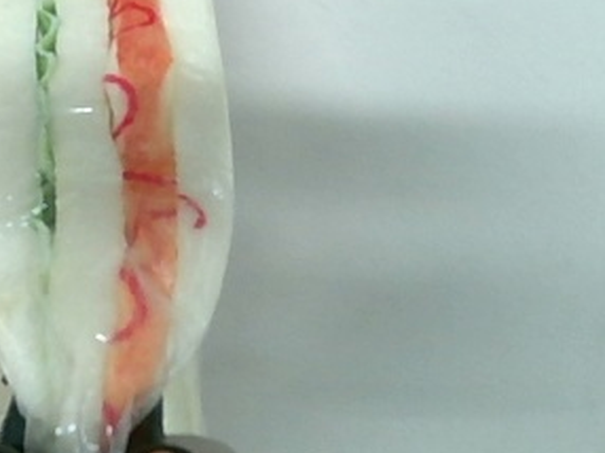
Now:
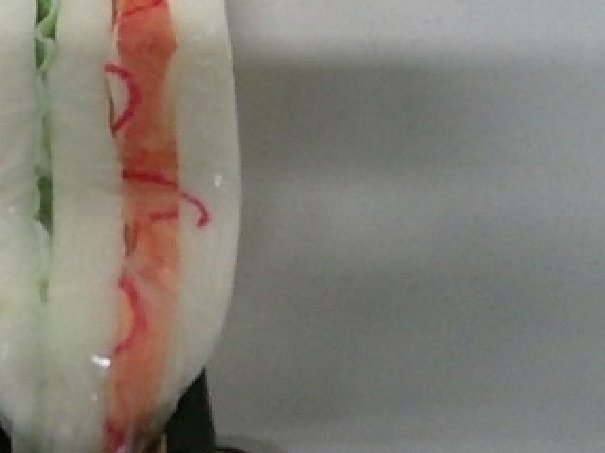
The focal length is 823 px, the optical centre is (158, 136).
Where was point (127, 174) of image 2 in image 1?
moved
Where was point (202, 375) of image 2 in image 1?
on the gripper
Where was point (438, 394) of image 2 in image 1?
[407, 388]
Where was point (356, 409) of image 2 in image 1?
[346, 396]
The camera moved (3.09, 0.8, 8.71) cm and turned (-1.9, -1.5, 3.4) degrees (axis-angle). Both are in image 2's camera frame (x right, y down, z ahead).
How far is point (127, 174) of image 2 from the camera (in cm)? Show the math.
In image 1: it moved, so can't triangulate
Depth by eye ≈ 14.3 cm
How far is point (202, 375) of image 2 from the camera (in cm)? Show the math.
In image 1: it moves with the camera, so can't triangulate
Depth by eye ≈ 14.5 cm
